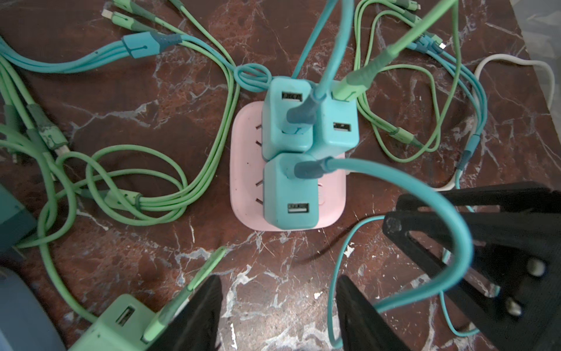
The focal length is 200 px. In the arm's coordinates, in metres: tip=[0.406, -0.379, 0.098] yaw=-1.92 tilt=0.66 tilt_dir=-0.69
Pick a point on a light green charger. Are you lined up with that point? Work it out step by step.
Light green charger: pixel (127, 327)
Where the gripper would land if lowered straight down: (253, 251)
Offset right in the image ~ -0.081 m
Offset up in the image ~ -0.032 m
Image right, in the arm's axes = (cos(yaw), sin(yaw)) = (cos(-1.92), sin(-1.92)) = (-0.342, -0.940)
Image up, in the arm's axes = (-sin(yaw), cos(yaw)) = (0.940, -0.342)
Move = offset right * image right + offset up * image up = -0.081 * (-0.342, -0.940) + (-0.032) * (0.940, -0.342) = (-0.002, 0.087) m
Goal = tip + move = (0.406, -0.379) + (-0.002, 0.087) = (0.404, -0.292) m
Distance to move = sqrt((-0.002)**2 + 0.087**2) = 0.087 m
Lined up (within 0.02 m)? 0.087 >= 0.02, so no
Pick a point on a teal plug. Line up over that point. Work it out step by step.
Teal plug: pixel (336, 127)
Where the gripper would land if lowered straight down: (253, 251)
Offset right in the image ~ 0.040 m
Offset up in the image ~ 0.081 m
Image right, in the arm's axes = (cos(yaw), sin(yaw)) = (cos(-1.92), sin(-1.92)) = (-0.342, -0.940)
Image up, in the arm's axes = (-sin(yaw), cos(yaw)) = (0.940, -0.342)
Move = offset right * image right + offset up * image up = 0.040 * (-0.342, -0.940) + 0.081 * (0.940, -0.342) = (0.062, -0.065) m
Goal = tip + move = (0.406, -0.379) + (0.062, -0.065) = (0.468, -0.444) m
Distance to move = sqrt(0.062**2 + (-0.065)**2) = 0.090 m
Lined up already (within 0.02 m)? 0.090 >= 0.02, so no
